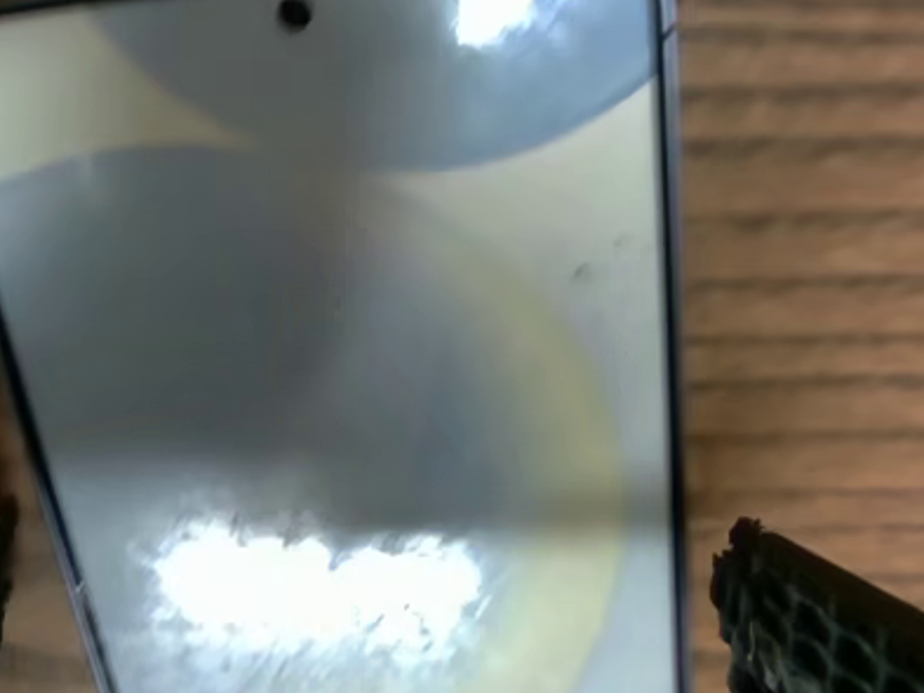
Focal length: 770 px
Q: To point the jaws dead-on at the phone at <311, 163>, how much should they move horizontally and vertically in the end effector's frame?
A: Left 0.005 m and up 0.050 m
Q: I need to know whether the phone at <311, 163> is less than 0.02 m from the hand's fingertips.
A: No
